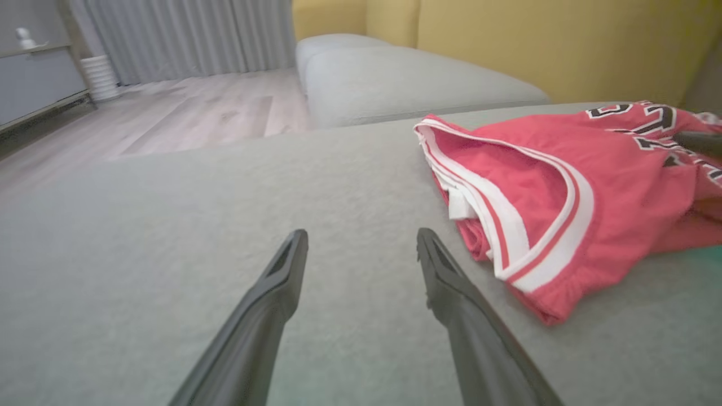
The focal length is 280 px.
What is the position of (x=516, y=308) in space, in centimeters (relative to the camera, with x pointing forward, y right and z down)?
(15.1, 8.6, 5.2)

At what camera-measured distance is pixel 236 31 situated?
9.554 feet

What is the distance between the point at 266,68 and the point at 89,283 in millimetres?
3594

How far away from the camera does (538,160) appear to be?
200 mm

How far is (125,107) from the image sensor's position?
212.5 centimetres

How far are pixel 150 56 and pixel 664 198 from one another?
4036mm

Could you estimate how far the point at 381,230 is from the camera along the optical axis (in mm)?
198

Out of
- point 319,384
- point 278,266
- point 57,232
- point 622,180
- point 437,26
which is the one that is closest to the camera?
point 278,266

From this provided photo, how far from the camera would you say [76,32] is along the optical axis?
7.072 ft

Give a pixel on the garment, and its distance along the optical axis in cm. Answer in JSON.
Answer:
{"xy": [564, 186], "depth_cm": 18.0}

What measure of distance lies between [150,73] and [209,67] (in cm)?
63.5

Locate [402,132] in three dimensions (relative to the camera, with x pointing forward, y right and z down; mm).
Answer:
(342, 51, -103)

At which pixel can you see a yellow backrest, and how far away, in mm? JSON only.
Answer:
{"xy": [536, 39], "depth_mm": 720}

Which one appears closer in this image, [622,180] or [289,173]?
[622,180]

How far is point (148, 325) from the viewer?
0.152m

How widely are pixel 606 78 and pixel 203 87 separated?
2.989 metres

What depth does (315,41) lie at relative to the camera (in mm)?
1974

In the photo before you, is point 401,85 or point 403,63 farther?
point 403,63

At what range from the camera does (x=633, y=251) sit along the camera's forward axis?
0.146 metres
